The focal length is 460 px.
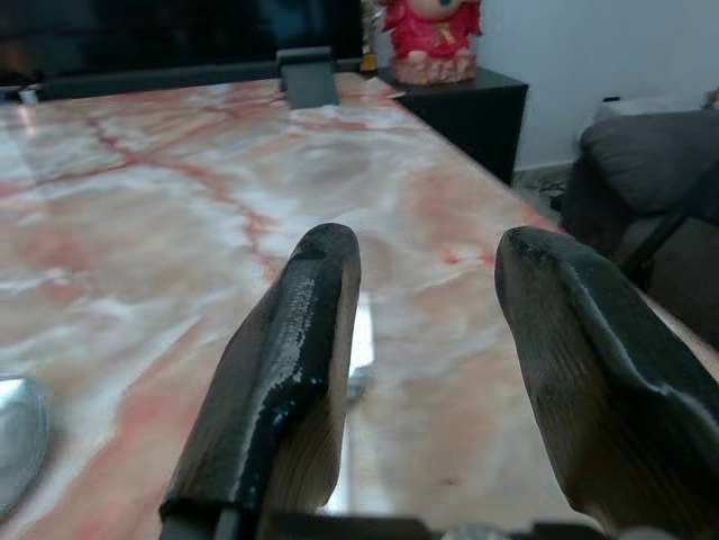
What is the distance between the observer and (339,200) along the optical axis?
0.327 meters

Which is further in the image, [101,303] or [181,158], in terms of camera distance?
[181,158]

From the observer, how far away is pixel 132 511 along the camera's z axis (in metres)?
0.147

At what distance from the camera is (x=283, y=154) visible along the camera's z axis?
1.352ft

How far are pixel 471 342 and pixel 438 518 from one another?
8.1 cm

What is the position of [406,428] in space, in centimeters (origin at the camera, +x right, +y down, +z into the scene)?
(1.8, 6.0, 16.8)

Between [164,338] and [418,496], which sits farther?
[164,338]

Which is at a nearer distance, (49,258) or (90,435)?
(90,435)

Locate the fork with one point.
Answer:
(360, 339)

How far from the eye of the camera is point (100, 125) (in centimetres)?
53.1

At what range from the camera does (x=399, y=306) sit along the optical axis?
0.226 m

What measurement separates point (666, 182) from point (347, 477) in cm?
91.4

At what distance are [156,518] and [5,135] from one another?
556 millimetres

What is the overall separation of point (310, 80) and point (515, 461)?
51.2 centimetres

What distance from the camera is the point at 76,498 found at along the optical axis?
15.1 cm

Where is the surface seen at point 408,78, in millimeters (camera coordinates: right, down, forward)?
(139, -527, 1267)

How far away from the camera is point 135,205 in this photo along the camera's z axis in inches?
13.40

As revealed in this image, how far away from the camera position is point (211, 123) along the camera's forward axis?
20.08 inches
